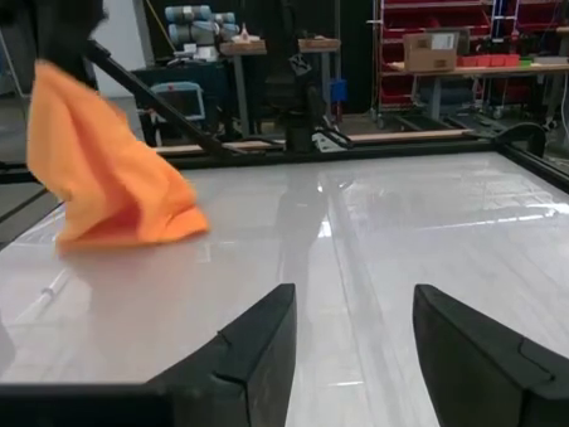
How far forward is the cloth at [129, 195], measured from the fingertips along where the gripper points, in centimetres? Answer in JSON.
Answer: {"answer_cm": 33}
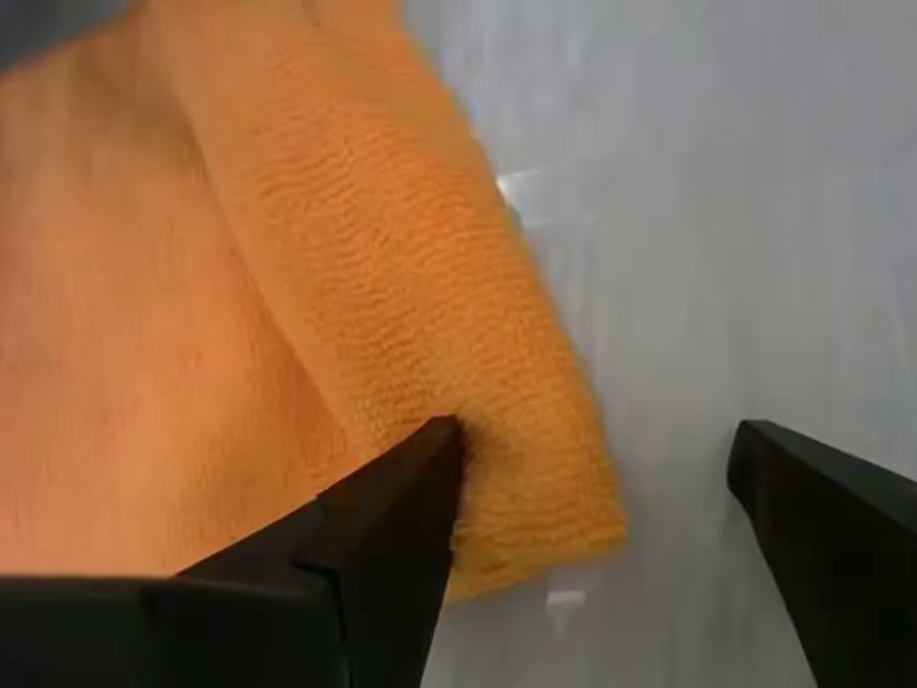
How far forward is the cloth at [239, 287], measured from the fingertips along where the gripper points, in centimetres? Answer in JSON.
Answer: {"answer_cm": 3}
